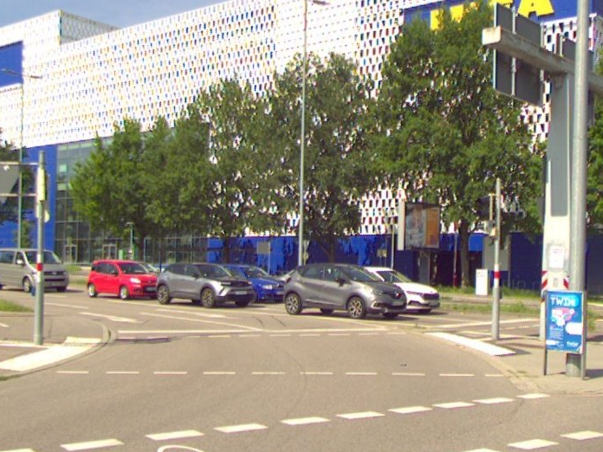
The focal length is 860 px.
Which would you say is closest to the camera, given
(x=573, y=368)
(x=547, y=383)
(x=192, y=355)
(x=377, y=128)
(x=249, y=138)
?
(x=547, y=383)

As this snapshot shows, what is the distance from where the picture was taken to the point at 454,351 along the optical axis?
51.7ft

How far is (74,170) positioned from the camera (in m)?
80.2

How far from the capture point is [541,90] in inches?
745

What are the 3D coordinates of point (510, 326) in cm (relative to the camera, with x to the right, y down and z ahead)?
(552, 256, 2254)

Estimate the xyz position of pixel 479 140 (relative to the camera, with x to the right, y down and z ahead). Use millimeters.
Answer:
(10850, -4963, 52578)

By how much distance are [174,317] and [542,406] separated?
16299 mm

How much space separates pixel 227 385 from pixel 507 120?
47.3 m

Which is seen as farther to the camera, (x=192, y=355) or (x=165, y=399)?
(x=192, y=355)

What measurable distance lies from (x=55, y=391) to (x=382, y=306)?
15.0 metres

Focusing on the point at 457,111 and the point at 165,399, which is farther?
the point at 457,111

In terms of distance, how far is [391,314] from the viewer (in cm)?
2570

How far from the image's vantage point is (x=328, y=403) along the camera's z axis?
9.51 metres

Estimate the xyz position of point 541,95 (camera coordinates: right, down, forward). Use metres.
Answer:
(5.23, -2.72, 18.93)

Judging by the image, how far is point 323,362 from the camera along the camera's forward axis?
45.6ft

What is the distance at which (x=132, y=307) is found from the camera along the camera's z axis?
28.9m

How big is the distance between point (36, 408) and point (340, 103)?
55.8 metres

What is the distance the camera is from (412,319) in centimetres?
2440

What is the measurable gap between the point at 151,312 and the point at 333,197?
3791cm

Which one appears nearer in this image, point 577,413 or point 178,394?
point 577,413

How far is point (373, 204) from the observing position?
79.2 metres

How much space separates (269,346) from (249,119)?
61.0m

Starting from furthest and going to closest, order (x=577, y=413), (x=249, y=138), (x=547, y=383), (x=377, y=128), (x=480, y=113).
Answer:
(x=249, y=138)
(x=377, y=128)
(x=480, y=113)
(x=547, y=383)
(x=577, y=413)
